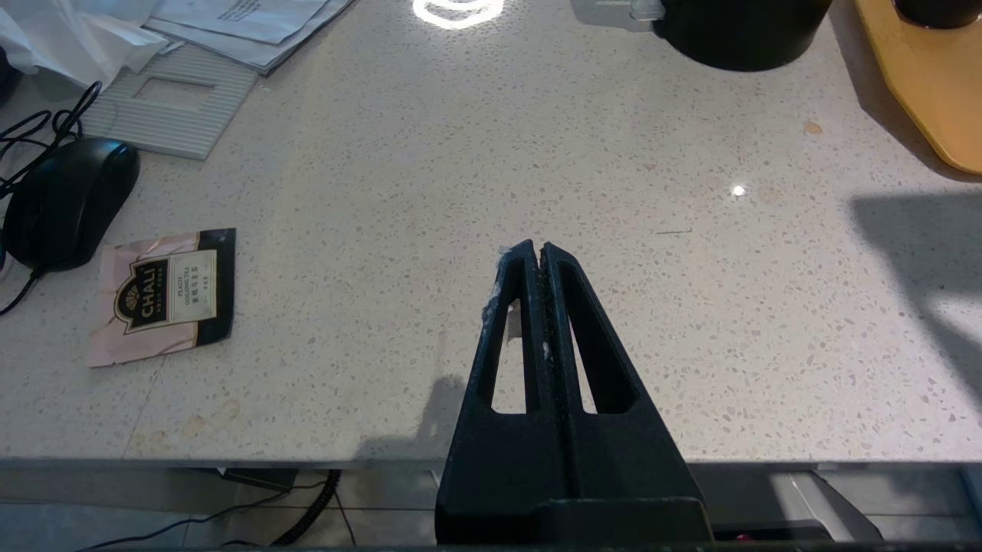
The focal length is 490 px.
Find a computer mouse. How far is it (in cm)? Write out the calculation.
Pixel: (70, 196)
Edges: (27, 265), (103, 138)
Apparent size = sqrt((103 - 27)^2 + (265 - 138)^2) = 148 px
Physical size: about 11.2 cm
Distance = focal length * physical size / apparent size = 490 * 11.2 / 148 = 37.1 cm
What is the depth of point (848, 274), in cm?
32.3
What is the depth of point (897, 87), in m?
0.364
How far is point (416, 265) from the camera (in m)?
0.344
